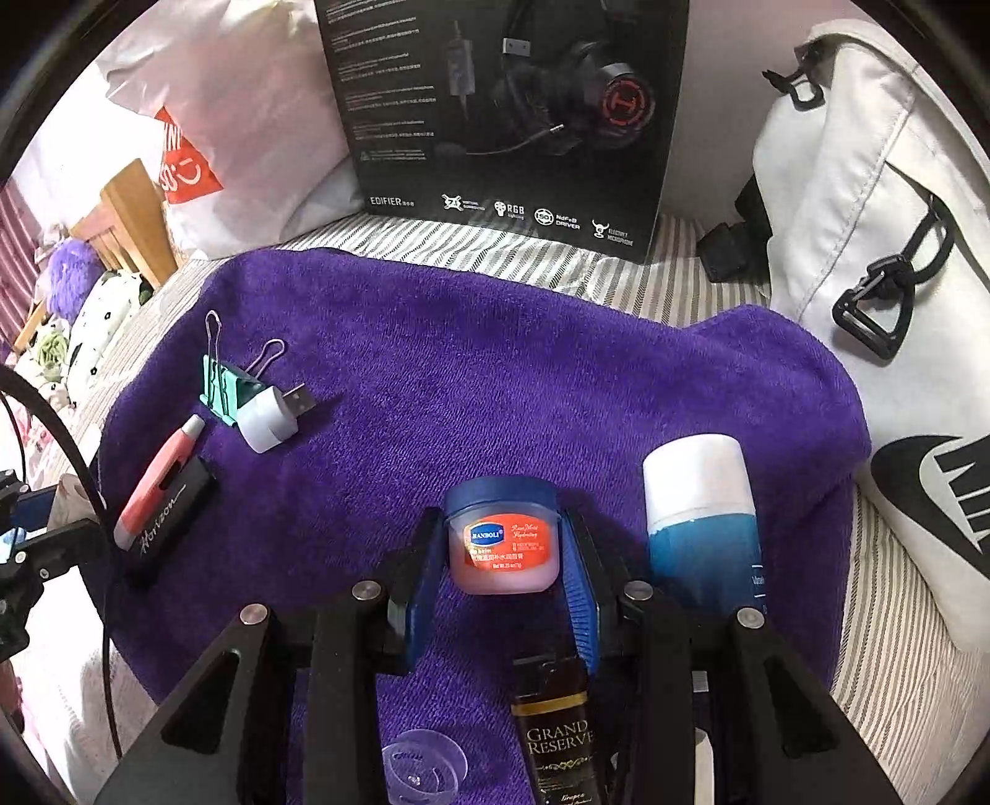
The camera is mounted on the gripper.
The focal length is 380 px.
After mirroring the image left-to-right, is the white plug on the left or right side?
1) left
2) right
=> 2) right
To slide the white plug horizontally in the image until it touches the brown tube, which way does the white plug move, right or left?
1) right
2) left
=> 1) right
